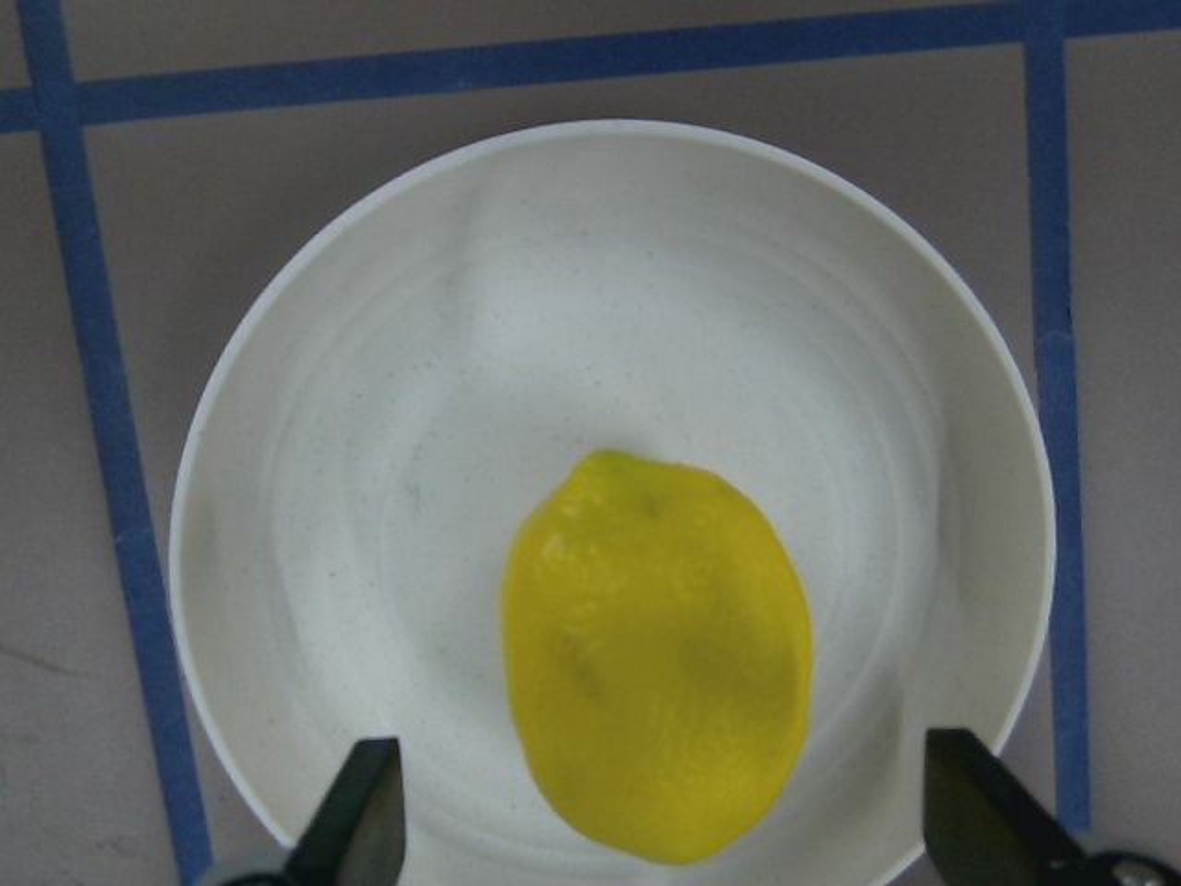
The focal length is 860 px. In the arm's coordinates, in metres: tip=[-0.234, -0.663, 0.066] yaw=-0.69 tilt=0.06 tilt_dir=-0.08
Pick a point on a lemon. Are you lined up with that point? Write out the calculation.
Lemon: at (657, 632)
Going straight down, the gripper lands at: (658, 754)
Error right in the picture ~ 0.000 m
Error up in the picture ~ 0.023 m
Picture right, in the arm's axes = (cos(yaw), sin(yaw)) = (cos(-0.69), sin(-0.69)) = (0.771, -0.637)
Picture up, in the arm's axes = (-sin(yaw), cos(yaw)) = (0.637, 0.771)
Move = error right * picture right + error up * picture up = 0.000 * (0.771, -0.637) + 0.023 * (0.637, 0.771) = (0.015, 0.018) m
Goal = tip + move = (-0.234, -0.663) + (0.015, 0.018) = (-0.219, -0.645) m
Distance to move = sqrt(0.015**2 + 0.018**2) = 0.023 m
Lined up (within 0.02 m)? 0.023 >= 0.02, so no
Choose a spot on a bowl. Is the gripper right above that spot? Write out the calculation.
Bowl: at (657, 290)
Going straight down, the gripper lands at: (658, 754)
Error right in the picture ~ 0.007 m
Error up in the picture ~ 0.092 m
Picture right, in the arm's axes = (cos(yaw), sin(yaw)) = (cos(-0.69), sin(-0.69)) = (0.771, -0.637)
Picture up, in the arm's axes = (-sin(yaw), cos(yaw)) = (0.637, 0.771)
Move = error right * picture right + error up * picture up = 0.007 * (0.771, -0.637) + 0.092 * (0.637, 0.771) = (0.064, 0.066) m
Goal = tip + move = (-0.234, -0.663) + (0.064, 0.066) = (-0.170, -0.597) m
Distance to move = sqrt(0.064**2 + 0.066**2) = 0.092 m
Lined up (within 0.02 m)? 0.092 >= 0.02, so no
